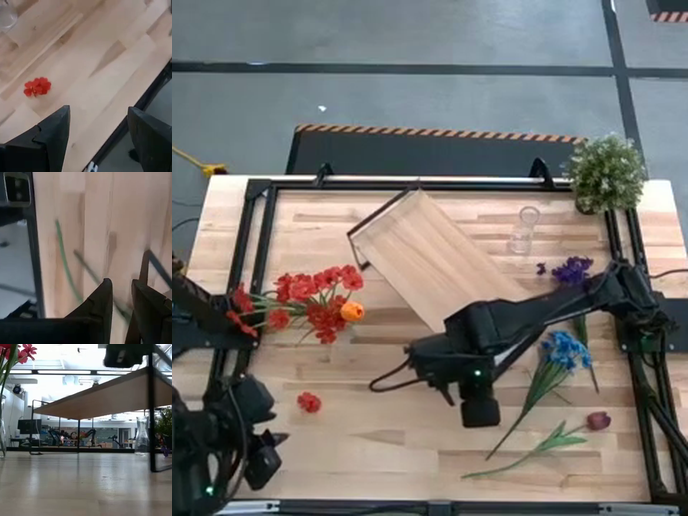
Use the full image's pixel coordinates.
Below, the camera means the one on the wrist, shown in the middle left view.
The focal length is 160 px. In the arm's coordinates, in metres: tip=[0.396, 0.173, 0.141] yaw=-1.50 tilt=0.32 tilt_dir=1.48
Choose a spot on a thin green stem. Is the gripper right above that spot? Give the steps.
Thin green stem: at (64, 263)
Going straight down, the gripper lands at: (145, 244)
Error right in the picture ≈ -0.148 m
Error up in the picture ≈ -0.046 m
Picture right, in the arm's axes = (cos(yaw), sin(yaw)) = (cos(-1.50), sin(-1.50)) = (0.071, -0.997)
Picture up, in the arm's axes = (-sin(yaw), cos(yaw)) = (0.997, 0.071)
Move = error right × picture right + error up × picture up = -0.148 × (0.071, -0.997) + (-0.046) × (0.997, 0.071) = (-0.056, 0.144) m
New position = tip + move = (0.396, 0.173) + (-0.056, 0.144) = (0.340, 0.317) m
Length of the move = √((-0.056)² + 0.144²) = 0.155 m
Lined up (within 0.02 m)? 0.155 ≥ 0.02, so no
